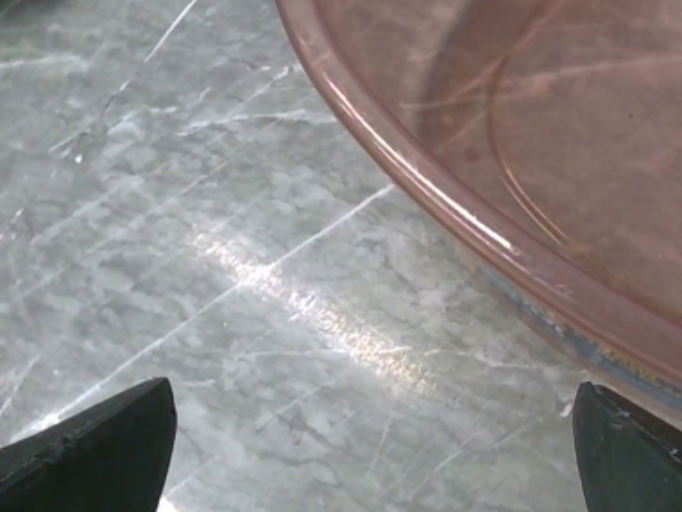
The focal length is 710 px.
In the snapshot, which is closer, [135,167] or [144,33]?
[135,167]

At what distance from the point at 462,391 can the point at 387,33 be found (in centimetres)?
22.5

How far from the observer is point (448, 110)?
0.406 metres

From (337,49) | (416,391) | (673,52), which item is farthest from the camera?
(673,52)

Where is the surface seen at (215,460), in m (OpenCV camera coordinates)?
(-0.064, 0.105, 0.360)

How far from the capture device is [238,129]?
436 mm

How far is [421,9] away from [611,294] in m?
0.293

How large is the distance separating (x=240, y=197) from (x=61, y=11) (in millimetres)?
211

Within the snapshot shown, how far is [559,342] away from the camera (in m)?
0.340

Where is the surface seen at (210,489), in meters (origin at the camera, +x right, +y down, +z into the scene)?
(-0.066, 0.119, 0.354)

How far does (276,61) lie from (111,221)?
0.458ft

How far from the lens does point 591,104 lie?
385mm

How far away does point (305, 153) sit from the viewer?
1.373 ft

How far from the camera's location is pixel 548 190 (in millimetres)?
372

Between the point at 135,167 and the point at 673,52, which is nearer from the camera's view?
the point at 673,52

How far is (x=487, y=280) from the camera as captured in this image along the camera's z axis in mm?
361

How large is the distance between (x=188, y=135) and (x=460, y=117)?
166 mm

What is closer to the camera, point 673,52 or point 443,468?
point 443,468

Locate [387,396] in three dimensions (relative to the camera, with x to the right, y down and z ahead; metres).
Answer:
(0.024, 0.071, 0.350)

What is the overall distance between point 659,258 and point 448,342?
114 millimetres

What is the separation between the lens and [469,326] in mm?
354

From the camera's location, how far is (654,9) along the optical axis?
0.399 meters

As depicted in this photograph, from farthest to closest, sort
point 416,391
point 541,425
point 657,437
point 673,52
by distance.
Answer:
point 673,52 > point 416,391 > point 541,425 > point 657,437
